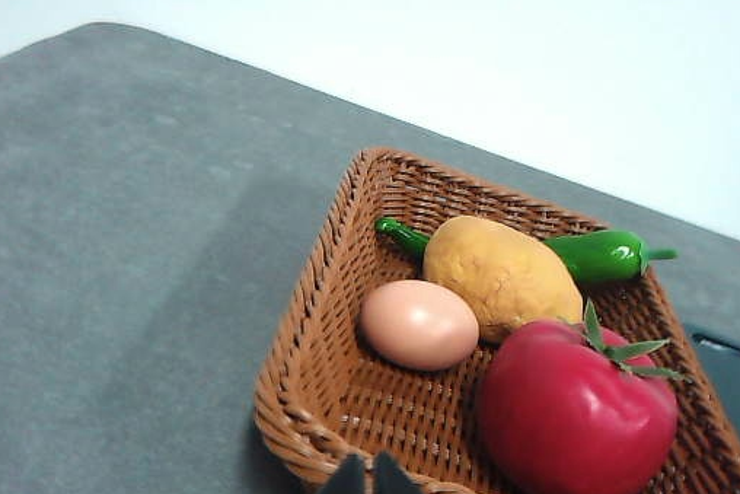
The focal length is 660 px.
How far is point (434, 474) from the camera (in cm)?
28.0
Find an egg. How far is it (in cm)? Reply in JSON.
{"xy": [421, 327], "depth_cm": 30.9}
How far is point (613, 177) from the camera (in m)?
0.742
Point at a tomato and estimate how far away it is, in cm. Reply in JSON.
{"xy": [577, 429], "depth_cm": 24.7}
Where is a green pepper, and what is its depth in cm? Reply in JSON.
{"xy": [599, 255], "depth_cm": 39.4}
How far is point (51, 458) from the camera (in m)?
0.238
